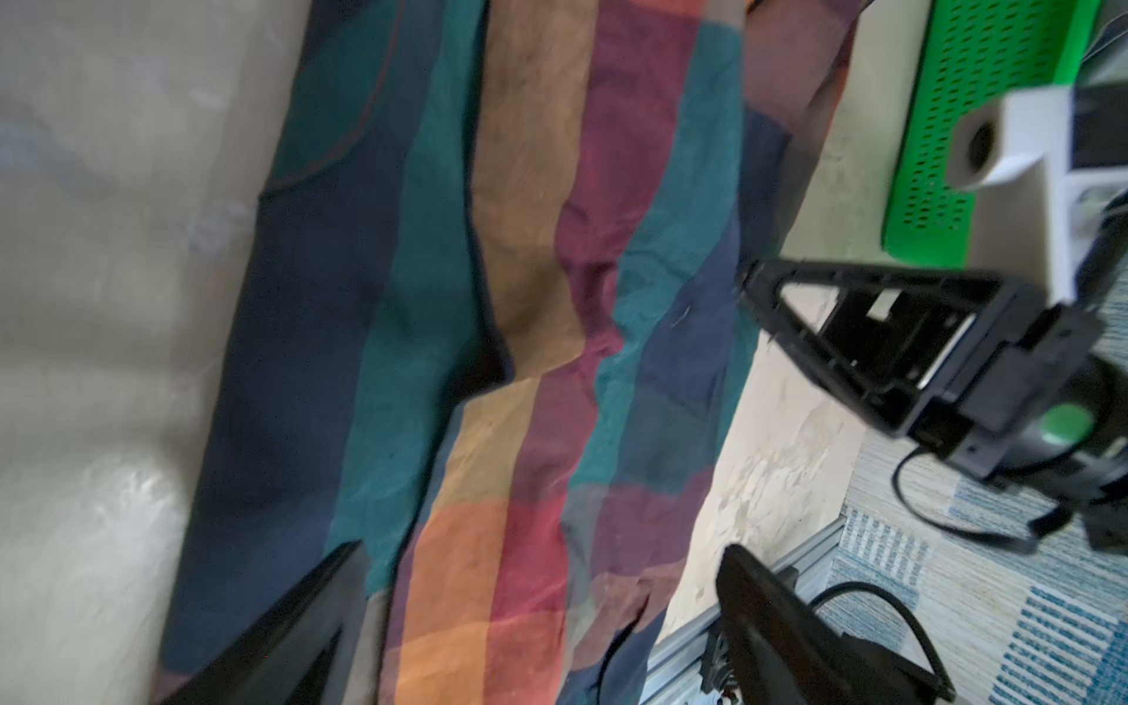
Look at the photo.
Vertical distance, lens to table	13.5 centimetres
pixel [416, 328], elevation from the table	1.7 centimetres
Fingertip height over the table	7.4 centimetres
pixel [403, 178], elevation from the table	1.8 centimetres
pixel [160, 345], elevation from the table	0.0 centimetres
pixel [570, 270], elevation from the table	2.7 centimetres
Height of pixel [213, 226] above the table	0.0 centimetres
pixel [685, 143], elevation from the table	4.2 centimetres
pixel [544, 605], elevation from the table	2.6 centimetres
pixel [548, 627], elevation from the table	2.6 centimetres
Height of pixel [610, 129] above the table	3.4 centimetres
